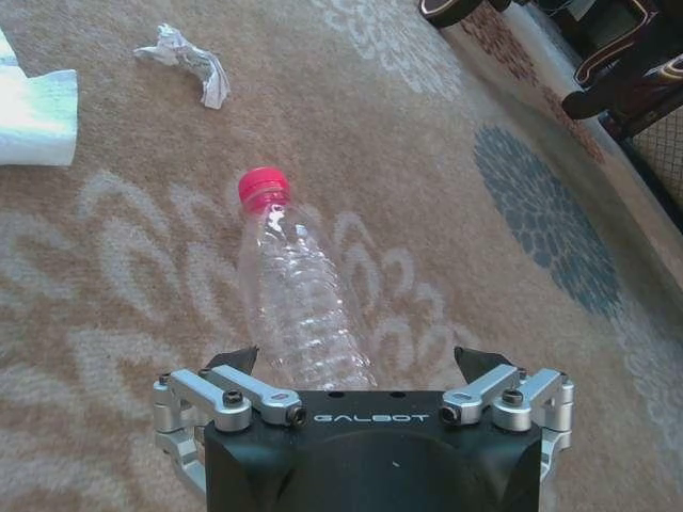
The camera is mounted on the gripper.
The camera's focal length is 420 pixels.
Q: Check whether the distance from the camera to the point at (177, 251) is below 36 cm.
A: Yes.
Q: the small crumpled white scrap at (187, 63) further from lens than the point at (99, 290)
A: Yes.
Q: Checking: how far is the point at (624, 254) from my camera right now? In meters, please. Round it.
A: 0.88
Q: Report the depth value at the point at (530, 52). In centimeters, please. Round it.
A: 150
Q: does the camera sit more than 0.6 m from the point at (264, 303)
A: No.
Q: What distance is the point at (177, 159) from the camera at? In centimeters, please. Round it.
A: 29
